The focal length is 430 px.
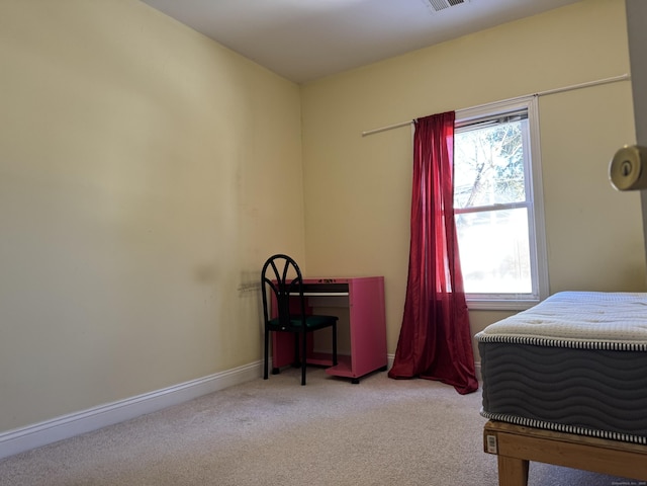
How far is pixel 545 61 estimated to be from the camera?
9.96 feet

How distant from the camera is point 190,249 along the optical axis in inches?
119

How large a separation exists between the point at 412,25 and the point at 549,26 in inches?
37.1

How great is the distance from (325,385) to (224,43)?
272 cm

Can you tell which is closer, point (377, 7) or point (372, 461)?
point (372, 461)

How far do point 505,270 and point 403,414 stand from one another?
4.58ft

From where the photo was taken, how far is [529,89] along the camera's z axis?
10.1 ft

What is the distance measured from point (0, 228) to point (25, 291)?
33 cm

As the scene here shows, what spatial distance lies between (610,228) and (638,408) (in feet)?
6.44

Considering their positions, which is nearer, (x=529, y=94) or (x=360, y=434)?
(x=360, y=434)

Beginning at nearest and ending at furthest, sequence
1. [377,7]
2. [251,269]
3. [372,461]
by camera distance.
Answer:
[372,461]
[377,7]
[251,269]

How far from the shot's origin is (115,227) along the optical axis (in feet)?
8.48

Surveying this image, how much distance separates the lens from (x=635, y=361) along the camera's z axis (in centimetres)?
118

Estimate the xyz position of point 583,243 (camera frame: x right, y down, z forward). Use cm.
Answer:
(173, 0, 286)

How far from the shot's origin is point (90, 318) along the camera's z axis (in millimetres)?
2426

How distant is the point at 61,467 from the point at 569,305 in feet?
7.66

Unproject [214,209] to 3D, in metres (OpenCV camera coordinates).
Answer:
(-0.82, -0.25, 3.24)

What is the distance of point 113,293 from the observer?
254cm

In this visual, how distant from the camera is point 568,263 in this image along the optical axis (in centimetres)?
291

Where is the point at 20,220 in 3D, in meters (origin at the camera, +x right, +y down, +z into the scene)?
(-1.53, -0.11, 2.18)

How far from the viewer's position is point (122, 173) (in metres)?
2.64

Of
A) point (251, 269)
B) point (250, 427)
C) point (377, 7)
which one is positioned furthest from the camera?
point (251, 269)
